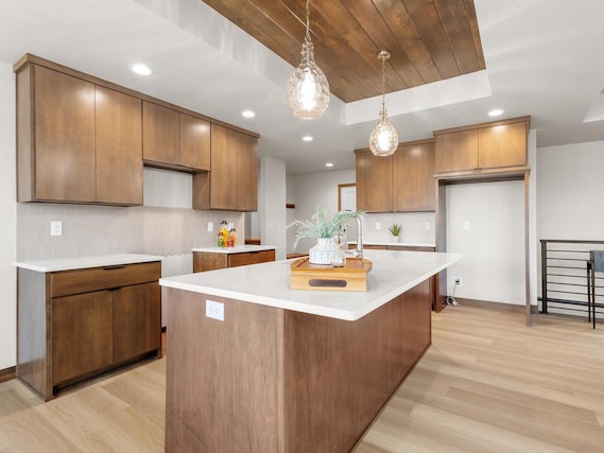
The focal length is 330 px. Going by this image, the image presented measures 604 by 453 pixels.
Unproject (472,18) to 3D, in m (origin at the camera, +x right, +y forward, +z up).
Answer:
(1.20, 2.33, 1.46)

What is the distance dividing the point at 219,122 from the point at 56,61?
163 centimetres

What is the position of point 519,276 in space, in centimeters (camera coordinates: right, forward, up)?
(283, 430, -65)

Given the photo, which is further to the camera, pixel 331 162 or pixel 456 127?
pixel 331 162

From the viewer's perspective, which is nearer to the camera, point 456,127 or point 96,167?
point 96,167

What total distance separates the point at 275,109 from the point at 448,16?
172cm

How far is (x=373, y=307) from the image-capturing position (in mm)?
1141

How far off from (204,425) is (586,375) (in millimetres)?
2822

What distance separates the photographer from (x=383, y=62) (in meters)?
2.91

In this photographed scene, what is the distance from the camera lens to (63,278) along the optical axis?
2231mm

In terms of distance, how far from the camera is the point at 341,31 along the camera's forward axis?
2462 millimetres

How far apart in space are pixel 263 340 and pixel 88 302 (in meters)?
1.75

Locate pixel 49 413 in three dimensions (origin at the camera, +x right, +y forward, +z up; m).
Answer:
(-1.54, 2.02, -1.14)

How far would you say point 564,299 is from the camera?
4.65 metres

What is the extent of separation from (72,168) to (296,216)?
545 cm

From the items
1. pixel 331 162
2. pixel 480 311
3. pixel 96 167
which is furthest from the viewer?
pixel 331 162

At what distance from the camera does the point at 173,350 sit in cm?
158

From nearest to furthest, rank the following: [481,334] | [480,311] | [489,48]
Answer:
[489,48]
[481,334]
[480,311]

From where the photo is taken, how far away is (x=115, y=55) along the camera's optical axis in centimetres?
233

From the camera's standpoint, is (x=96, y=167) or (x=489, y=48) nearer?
(x=489, y=48)

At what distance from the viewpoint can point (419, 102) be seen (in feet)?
11.3

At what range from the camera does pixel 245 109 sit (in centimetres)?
341

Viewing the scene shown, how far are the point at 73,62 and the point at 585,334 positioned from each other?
17.3 feet
